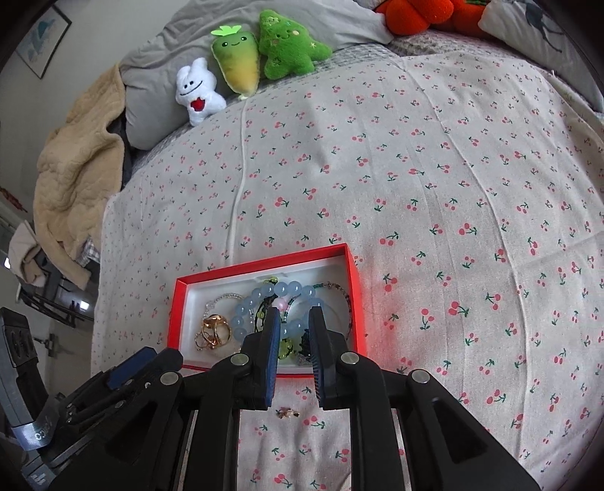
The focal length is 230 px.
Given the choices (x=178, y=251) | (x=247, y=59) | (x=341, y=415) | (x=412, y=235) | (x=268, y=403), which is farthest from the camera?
(x=247, y=59)

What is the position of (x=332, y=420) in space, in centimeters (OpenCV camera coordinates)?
(3.1, 13.8, 15.8)

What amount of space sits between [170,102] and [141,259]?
499 millimetres

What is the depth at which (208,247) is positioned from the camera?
298 mm

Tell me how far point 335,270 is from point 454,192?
15.1 centimetres

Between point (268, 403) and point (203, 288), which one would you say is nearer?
point (268, 403)

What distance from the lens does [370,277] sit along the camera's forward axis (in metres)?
0.202

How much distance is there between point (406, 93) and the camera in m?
0.250

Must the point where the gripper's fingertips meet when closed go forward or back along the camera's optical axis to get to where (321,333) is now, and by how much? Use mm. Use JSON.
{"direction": "back", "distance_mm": 33}

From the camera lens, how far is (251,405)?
6.3 cm

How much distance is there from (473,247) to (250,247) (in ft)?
0.783

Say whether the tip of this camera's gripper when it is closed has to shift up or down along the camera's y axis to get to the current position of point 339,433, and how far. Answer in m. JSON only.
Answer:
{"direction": "down", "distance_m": 0.112}

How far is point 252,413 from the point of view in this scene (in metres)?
0.188

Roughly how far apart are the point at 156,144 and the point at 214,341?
819 millimetres

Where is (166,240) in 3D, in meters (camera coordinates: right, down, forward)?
(-0.223, -0.027, 0.356)

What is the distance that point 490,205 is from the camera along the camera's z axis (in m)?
0.166

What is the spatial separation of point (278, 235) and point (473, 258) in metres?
0.204

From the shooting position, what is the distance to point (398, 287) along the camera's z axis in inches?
7.27

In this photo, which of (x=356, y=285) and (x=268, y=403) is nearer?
(x=268, y=403)

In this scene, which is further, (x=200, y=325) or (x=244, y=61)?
(x=244, y=61)

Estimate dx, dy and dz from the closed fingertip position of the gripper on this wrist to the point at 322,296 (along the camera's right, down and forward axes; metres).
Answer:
(0.020, -0.005, 0.047)

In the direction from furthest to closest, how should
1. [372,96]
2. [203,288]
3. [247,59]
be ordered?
[247,59], [372,96], [203,288]

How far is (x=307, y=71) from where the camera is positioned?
417mm

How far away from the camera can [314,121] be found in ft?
0.960

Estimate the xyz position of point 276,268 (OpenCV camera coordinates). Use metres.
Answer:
(-0.016, 0.011, 0.199)

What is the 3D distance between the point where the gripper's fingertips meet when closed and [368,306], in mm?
89

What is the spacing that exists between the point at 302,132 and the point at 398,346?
0.966 ft
